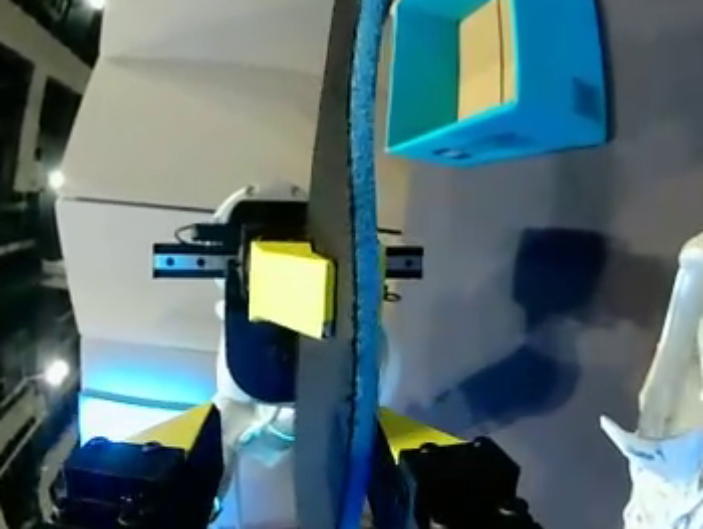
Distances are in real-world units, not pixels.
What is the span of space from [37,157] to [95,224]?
4.418m

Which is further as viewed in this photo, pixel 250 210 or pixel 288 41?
pixel 288 41

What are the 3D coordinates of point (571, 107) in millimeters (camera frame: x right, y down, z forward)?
(237, -160, 382)

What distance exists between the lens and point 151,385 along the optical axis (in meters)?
1.905

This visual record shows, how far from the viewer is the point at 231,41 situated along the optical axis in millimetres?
1644

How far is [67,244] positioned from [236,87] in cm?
100.8

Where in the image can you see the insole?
[342,260]

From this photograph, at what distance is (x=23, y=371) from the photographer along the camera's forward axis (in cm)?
445.8

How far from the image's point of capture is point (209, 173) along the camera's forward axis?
5.226ft

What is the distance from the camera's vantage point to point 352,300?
9.2 centimetres

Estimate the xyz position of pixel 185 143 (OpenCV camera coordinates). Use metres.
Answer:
(-0.667, -0.494, 1.582)

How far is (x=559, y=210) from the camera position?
1.598ft

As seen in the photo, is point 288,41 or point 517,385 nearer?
point 517,385

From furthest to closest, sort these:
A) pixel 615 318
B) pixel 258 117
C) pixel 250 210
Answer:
pixel 258 117 > pixel 615 318 > pixel 250 210

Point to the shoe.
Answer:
[697,381]

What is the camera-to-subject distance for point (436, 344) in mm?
769

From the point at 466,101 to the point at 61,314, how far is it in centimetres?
654.9

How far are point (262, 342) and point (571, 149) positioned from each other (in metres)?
0.444

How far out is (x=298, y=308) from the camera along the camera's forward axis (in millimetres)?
120
